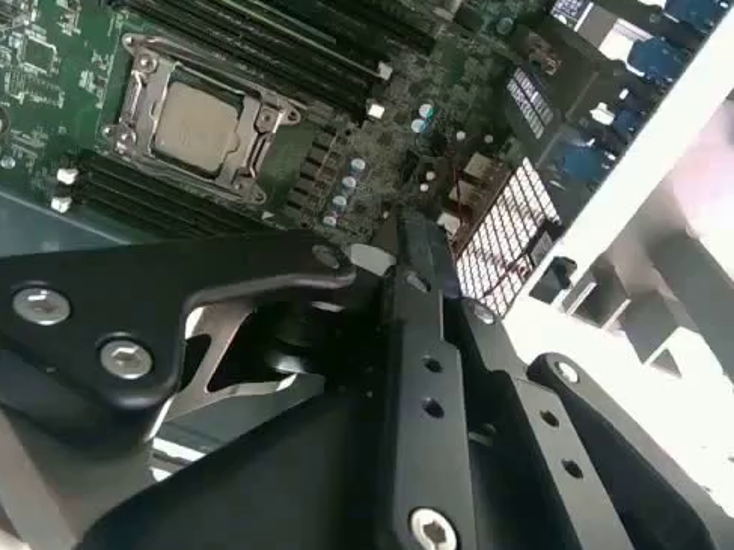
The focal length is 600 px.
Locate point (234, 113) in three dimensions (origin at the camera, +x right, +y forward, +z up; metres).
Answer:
(-0.074, 0.333, 0.090)

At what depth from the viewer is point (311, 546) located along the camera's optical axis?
65mm

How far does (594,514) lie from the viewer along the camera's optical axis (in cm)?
7.7

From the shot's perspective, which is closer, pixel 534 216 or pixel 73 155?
pixel 534 216

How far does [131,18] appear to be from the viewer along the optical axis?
31.4cm

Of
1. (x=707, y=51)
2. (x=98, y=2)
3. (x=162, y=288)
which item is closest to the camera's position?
(x=162, y=288)

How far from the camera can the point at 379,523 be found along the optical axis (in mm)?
63

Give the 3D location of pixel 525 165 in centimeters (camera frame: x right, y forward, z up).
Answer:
(8.0, 30.3, 5.6)

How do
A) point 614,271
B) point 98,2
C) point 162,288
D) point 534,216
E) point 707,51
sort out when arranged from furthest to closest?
point 614,271
point 98,2
point 534,216
point 707,51
point 162,288

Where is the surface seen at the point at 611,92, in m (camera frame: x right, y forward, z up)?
(0.089, 0.216, 0.066)

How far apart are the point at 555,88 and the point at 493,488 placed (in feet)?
0.665

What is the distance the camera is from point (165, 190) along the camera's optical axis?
36.4 centimetres

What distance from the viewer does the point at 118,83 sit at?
0.333m

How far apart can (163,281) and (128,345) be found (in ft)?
0.052

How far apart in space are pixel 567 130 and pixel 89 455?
204 mm

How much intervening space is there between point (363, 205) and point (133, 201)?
14.3 centimetres

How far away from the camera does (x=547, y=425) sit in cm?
9.3

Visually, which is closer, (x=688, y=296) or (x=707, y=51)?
(x=707, y=51)

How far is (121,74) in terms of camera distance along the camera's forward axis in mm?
330

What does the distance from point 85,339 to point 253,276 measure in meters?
0.032

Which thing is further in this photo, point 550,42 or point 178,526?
point 550,42

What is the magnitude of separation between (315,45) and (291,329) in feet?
0.791

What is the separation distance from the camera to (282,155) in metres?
0.351
